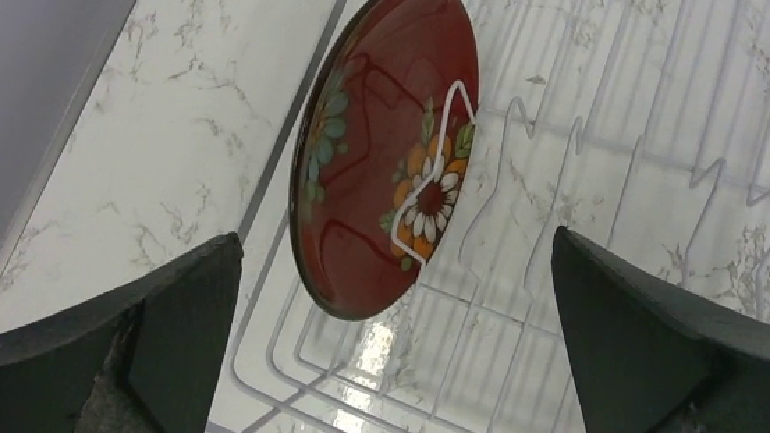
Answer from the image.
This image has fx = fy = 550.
**Question:** Does the dish rack near [650, 2] have to shift right or left so it's in the horizontal middle of the photo?
**Answer:** Left

**Question:** Would a robot that picked up the dish rack near [650, 2] and carried it to the plate near [369, 134] need to move it farther from the camera or closer to the camera?
**Answer:** Closer

**Question:** Are the gripper's fingertips right or left of the plate near [369, 134] from this viewpoint?
**Answer:** Right

**Question:** Vertical direction only, in the image: which way is the plate near [369, 134] from the dish rack near [650, 2], up or down?
**Answer:** Down

